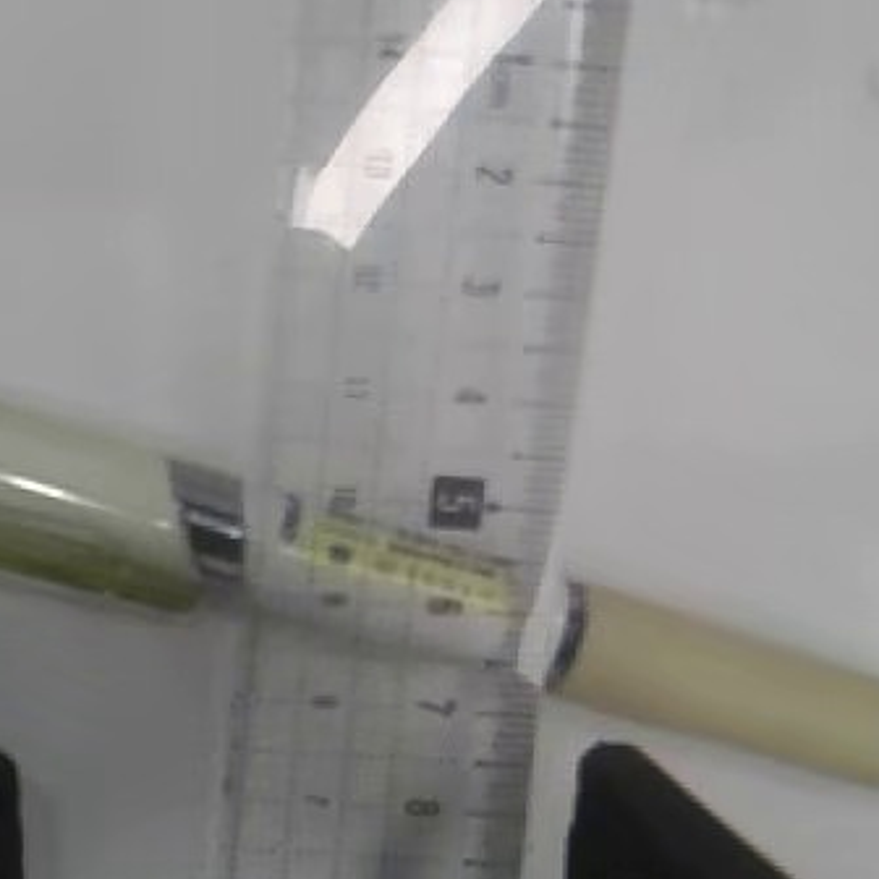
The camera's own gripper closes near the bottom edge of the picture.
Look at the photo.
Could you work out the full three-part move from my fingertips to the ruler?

Right by 0.014 m, up by 0.067 m and forward by 0.023 m

